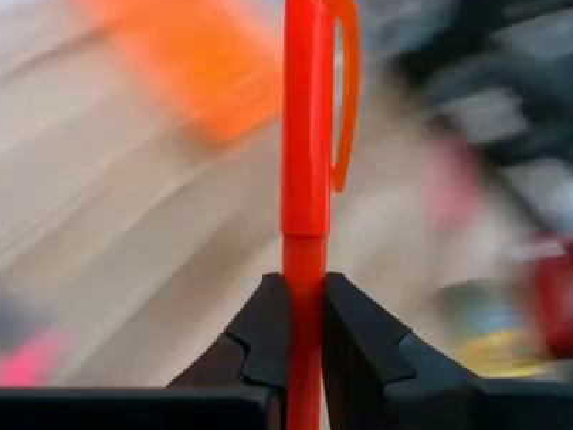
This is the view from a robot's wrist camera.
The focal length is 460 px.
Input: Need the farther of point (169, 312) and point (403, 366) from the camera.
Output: point (169, 312)
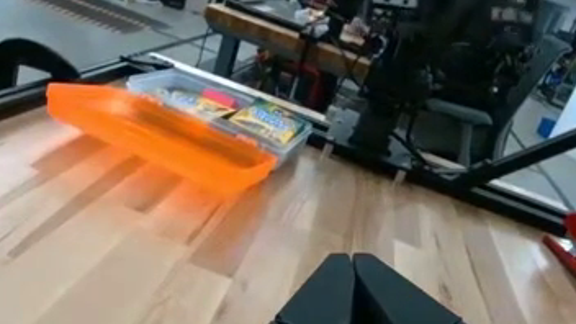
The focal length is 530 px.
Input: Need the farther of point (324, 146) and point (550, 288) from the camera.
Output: point (324, 146)
